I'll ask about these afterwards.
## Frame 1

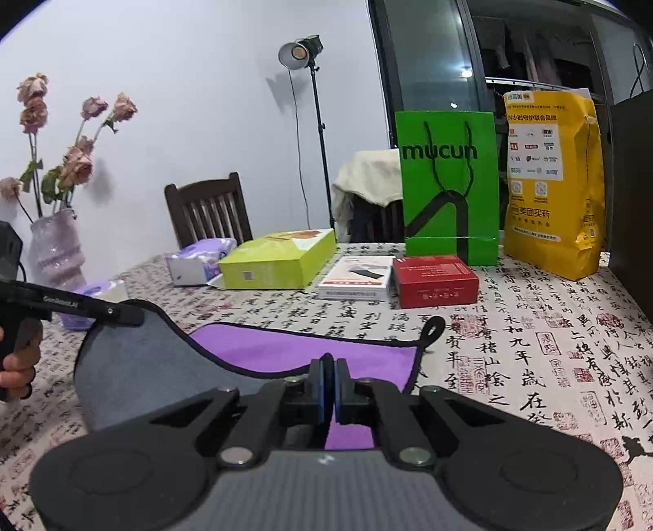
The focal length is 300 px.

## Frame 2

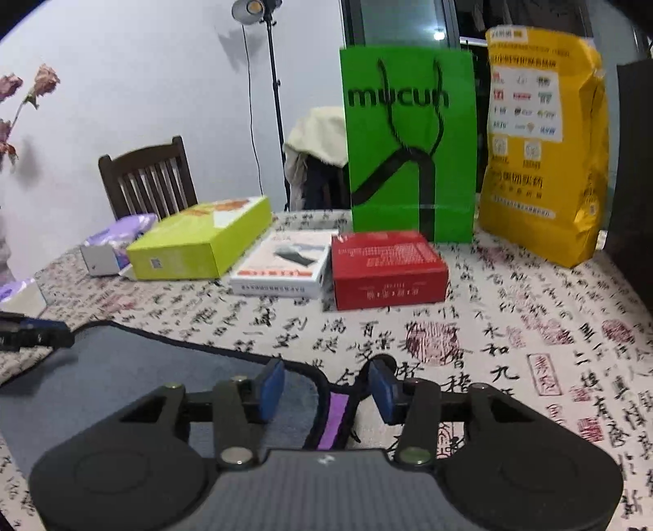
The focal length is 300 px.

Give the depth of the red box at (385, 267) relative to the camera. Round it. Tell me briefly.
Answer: About 11 inches from the camera.
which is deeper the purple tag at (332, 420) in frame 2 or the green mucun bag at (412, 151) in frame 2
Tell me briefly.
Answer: That would be the green mucun bag.
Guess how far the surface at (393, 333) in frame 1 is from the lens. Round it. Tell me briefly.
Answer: Roughly 13 inches.
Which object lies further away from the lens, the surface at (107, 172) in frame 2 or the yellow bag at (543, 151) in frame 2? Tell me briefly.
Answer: the surface at (107, 172) in frame 2
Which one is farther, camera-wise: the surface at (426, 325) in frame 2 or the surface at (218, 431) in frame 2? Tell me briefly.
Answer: It's the surface at (426, 325) in frame 2.
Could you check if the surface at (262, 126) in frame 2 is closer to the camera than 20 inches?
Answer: nope
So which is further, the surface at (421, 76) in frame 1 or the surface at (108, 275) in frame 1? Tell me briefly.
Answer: The surface at (421, 76) in frame 1.
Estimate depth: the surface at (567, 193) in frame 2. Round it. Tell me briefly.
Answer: I'd estimate 11 inches.
